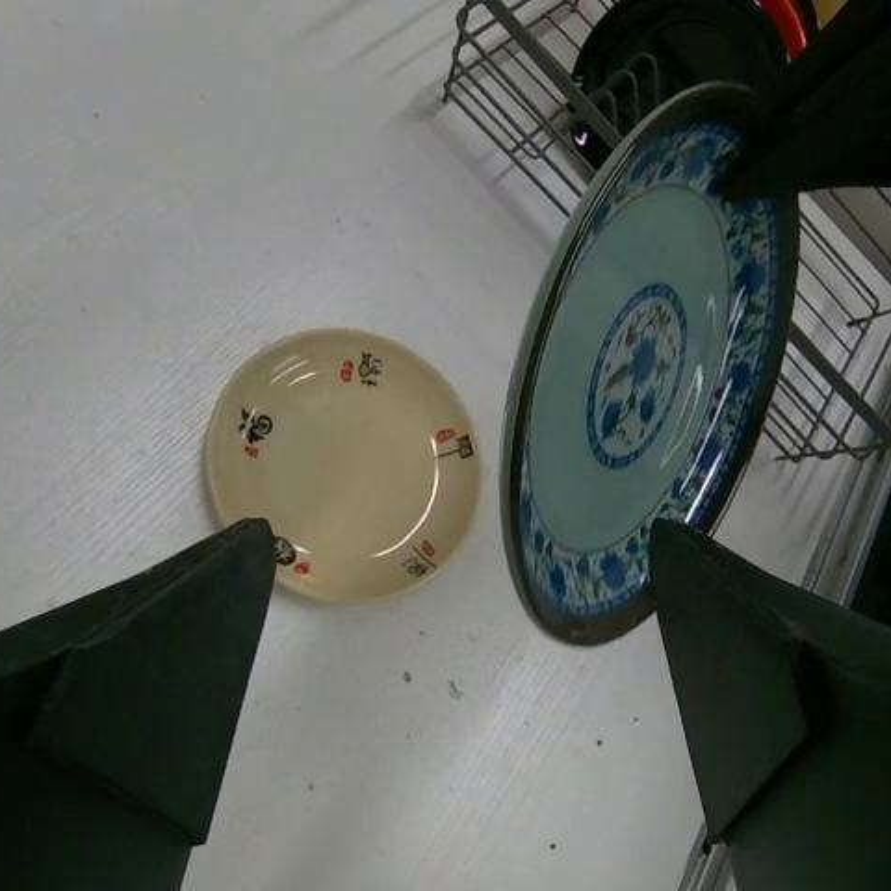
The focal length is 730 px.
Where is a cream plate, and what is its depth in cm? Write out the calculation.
Pixel: (342, 463)
Edge pixels: (244, 366), (445, 561)
Apparent span = √((445 − 244)² + (561 − 366)²) = 280 px
Actual span ≈ 14.8 cm
Distance = focal length × actual span / apparent span = 730 × 14.8 / 280 = 38.6 cm
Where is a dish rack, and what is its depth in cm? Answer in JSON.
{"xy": [871, 316], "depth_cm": 64.5}
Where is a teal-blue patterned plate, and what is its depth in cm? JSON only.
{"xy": [645, 372], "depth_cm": 21.2}
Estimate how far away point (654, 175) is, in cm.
17.7
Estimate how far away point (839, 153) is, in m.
0.192
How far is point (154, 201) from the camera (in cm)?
39.4
